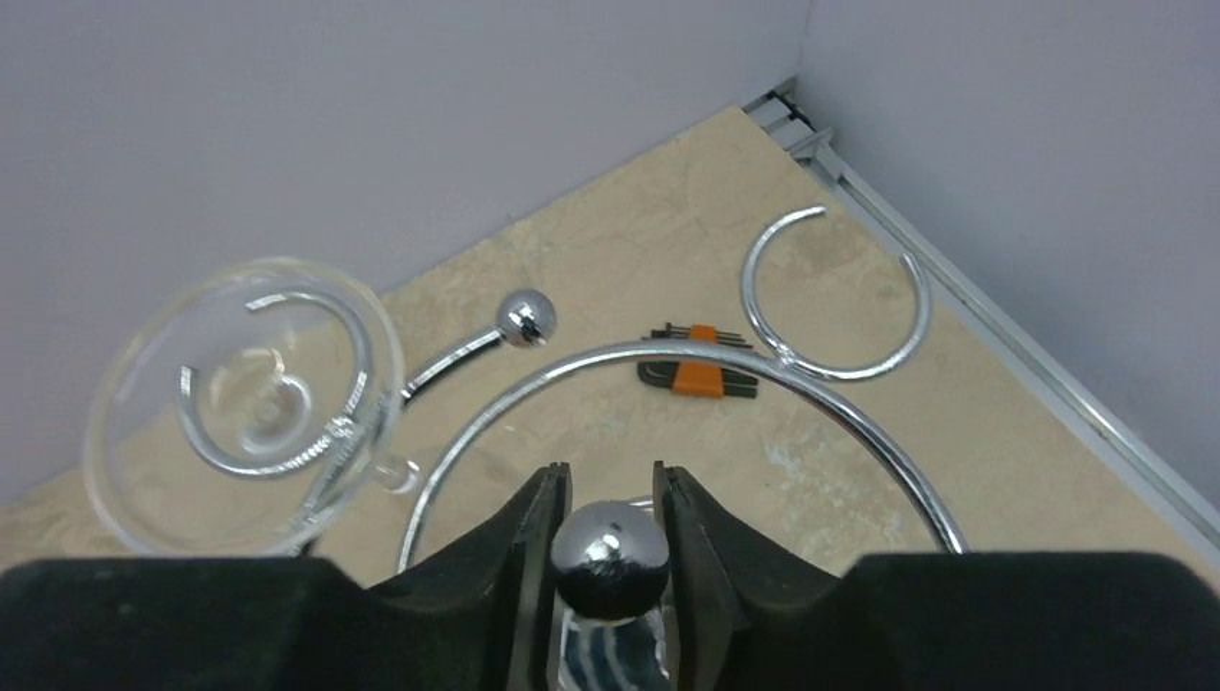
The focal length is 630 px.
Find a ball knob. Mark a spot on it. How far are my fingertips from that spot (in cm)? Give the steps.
Where the fingertips would meet: at (613, 465), depth ≈ 14.8 cm
Ball knob: at (607, 547), depth ≈ 9.9 cm
Forward = object depth - fingertip depth = 9.9 - 14.8 = -4.9 cm
Right of the fingertips ≈ 0.0 cm
Down from the fingertips ≈ 0.5 cm
Total distance = sqrt(forward^2 + right^2 + down^2) = sqrt((-4.9)^2 + 0.0^2 + 0.5^2) = 4.9 cm
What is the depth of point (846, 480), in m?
0.372
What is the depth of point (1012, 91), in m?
0.366
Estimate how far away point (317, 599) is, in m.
0.033
